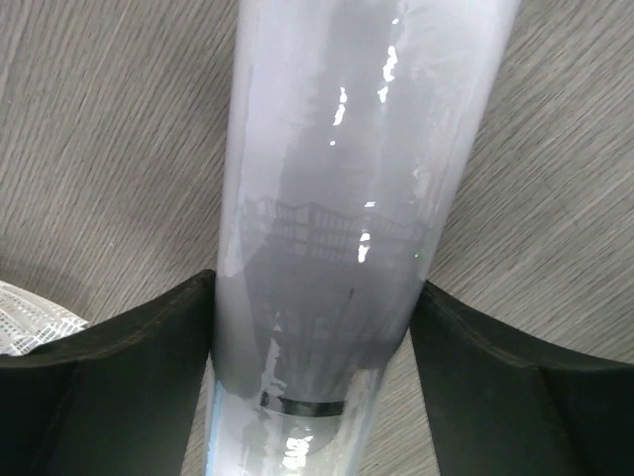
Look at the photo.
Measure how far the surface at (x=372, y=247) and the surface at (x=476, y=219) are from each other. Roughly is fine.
3 in

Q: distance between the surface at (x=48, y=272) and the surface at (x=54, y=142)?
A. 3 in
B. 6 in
A.

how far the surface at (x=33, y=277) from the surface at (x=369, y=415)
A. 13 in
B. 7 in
B.

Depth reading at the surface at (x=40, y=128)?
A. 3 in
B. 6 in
B.

